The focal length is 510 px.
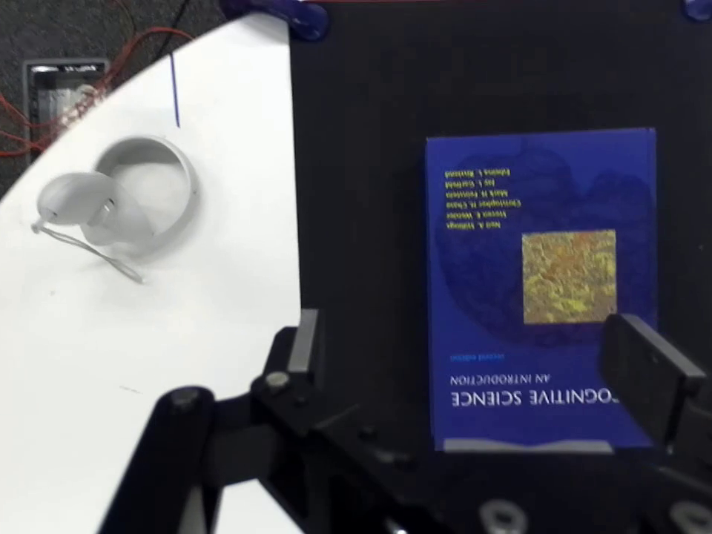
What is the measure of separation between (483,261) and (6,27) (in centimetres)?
134.5

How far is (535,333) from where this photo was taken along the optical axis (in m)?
0.408

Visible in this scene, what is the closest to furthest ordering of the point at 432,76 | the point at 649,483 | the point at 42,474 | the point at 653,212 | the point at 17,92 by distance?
the point at 649,483, the point at 653,212, the point at 432,76, the point at 42,474, the point at 17,92

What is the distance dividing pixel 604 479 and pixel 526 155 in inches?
14.07

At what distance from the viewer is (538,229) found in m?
0.404

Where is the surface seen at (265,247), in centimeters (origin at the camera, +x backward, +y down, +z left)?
(-45.6, -1.8, 8.1)

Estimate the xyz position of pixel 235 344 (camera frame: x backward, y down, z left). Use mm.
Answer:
(-461, 70, 109)

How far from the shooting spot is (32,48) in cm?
120.6

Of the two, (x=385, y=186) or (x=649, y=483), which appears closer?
(x=649, y=483)

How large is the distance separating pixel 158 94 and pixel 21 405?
31.2cm

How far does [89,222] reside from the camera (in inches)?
15.37

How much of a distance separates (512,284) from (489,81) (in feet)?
0.584

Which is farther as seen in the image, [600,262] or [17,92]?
[17,92]

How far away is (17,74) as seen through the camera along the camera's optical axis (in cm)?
121.0

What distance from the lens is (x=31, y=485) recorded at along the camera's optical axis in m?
0.477

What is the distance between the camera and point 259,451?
0.111 meters

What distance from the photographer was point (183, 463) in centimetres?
8.8

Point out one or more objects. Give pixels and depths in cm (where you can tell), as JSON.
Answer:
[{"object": "book", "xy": [487, 297], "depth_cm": 40.8}, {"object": "ring", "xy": [145, 193]}]
